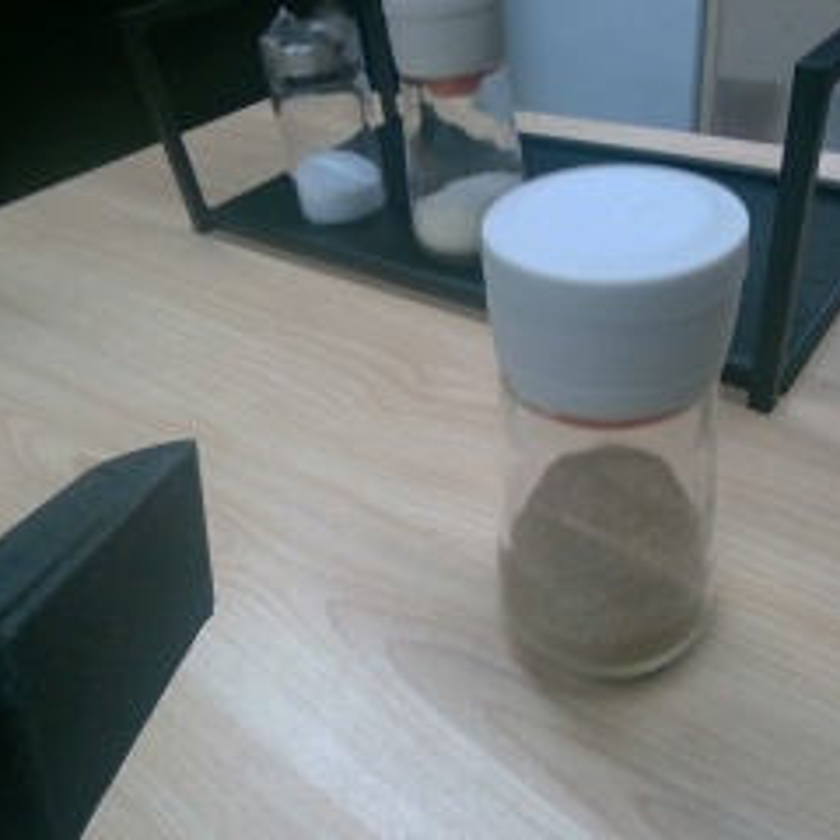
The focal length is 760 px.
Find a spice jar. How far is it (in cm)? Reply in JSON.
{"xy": [617, 239], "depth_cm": 15.7}
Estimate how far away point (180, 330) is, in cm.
42.6
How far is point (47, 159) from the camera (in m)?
0.862
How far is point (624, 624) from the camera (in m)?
0.213
